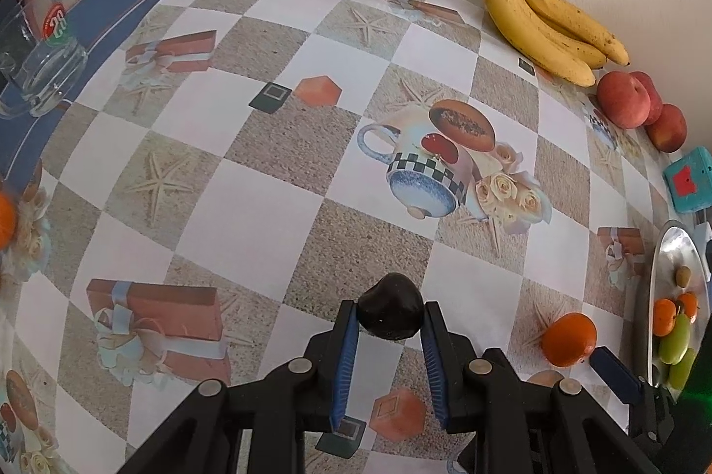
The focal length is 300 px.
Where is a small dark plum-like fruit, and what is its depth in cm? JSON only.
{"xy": [390, 310], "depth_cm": 10.8}
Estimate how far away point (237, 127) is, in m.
0.162
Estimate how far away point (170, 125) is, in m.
0.150
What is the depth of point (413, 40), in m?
0.217
